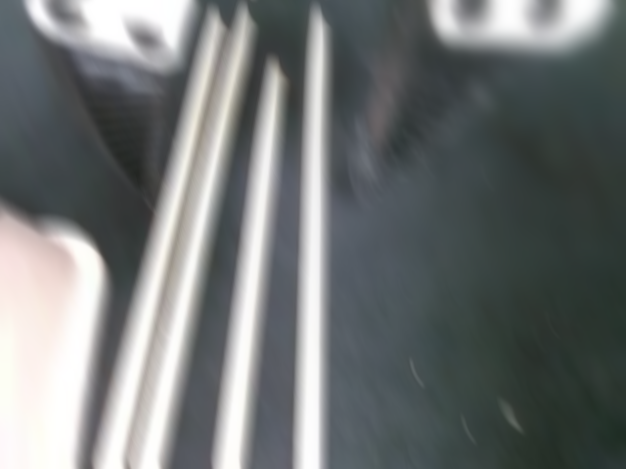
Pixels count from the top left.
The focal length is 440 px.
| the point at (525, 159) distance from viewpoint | 134 mm |
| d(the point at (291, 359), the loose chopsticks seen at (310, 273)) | 24 mm |
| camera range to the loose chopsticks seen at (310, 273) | 125 mm |
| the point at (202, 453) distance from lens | 112 mm |
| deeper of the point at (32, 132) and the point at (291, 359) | The point at (32, 132) |
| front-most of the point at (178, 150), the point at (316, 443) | The point at (316, 443) |
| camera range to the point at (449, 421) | 111 mm |
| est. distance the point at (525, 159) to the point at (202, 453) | 122 mm |
